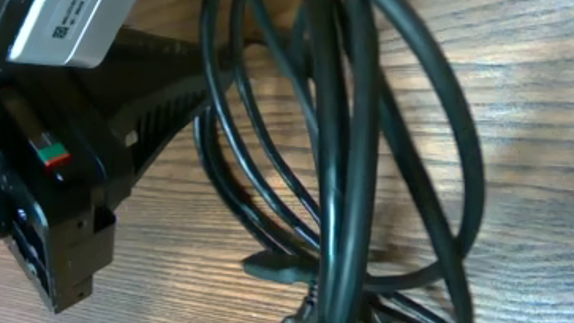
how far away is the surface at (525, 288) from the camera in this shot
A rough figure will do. The surface at (525, 288) sits about 18 cm away.
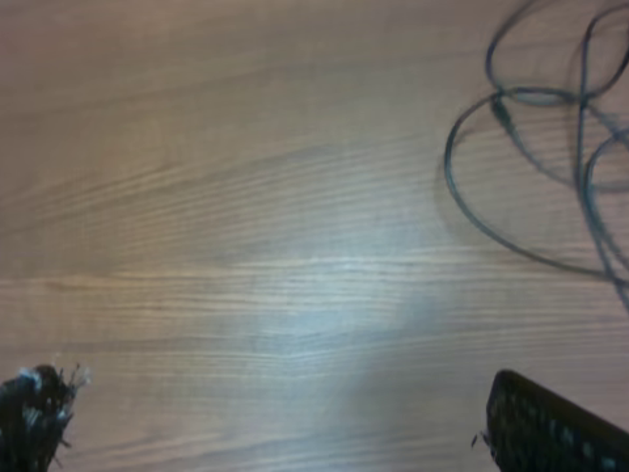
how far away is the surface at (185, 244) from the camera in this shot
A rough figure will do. The surface at (185, 244) sits about 44 cm away.
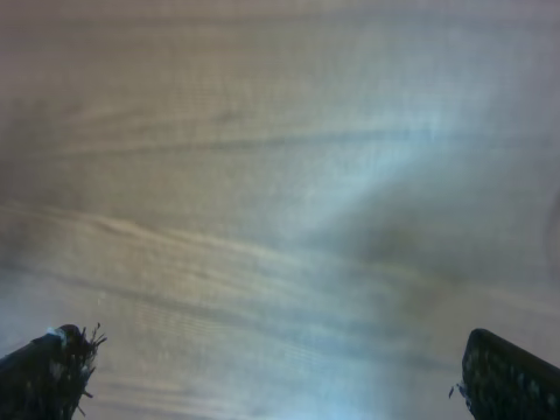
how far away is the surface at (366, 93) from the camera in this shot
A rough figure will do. The surface at (366, 93) sits about 32 cm away.
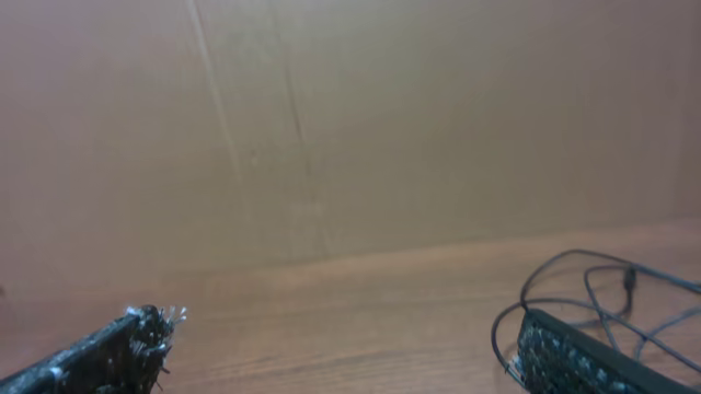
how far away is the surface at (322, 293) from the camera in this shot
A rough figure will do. The surface at (322, 293) sits about 60 cm away.
